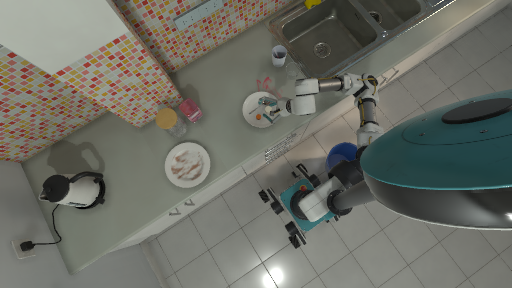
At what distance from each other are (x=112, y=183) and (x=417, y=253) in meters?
2.149

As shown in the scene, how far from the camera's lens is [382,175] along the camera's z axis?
260mm

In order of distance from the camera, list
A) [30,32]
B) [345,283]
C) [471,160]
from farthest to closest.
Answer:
1. [345,283]
2. [30,32]
3. [471,160]

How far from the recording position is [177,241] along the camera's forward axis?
2.086m

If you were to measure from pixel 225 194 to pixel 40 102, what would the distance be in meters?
1.357

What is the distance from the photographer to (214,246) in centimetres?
206.8

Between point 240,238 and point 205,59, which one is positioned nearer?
point 205,59

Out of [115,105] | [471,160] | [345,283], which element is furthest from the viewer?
[345,283]

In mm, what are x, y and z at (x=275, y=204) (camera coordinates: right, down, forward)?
(132, 409, 1796)

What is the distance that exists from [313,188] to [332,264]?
70.0 cm

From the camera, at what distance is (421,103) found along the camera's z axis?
2269 millimetres

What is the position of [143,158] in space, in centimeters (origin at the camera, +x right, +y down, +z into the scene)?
(-58.0, 7.5, 137.0)

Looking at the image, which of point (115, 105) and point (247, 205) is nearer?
point (115, 105)

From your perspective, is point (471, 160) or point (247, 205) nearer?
point (471, 160)

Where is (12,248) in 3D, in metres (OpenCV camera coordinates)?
(-0.988, 0.424, 1.078)

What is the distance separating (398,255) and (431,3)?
1717mm

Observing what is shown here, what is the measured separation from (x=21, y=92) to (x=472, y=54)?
318.0 centimetres

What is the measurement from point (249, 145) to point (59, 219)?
39.74 inches

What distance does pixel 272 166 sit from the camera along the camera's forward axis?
2.193 meters

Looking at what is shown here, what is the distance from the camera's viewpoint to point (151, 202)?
4.327 feet

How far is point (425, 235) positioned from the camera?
2.033 meters

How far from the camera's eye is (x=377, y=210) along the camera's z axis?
6.845 ft

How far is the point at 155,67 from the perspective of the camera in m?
1.079
